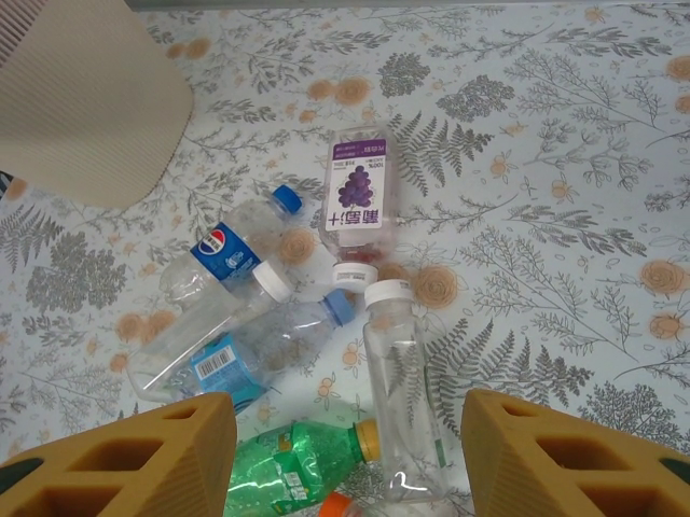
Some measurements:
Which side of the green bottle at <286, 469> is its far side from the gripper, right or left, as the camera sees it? Left.
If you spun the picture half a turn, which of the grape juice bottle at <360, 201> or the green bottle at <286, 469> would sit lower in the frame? The grape juice bottle.
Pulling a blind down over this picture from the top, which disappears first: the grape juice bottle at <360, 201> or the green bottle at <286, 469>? The grape juice bottle.
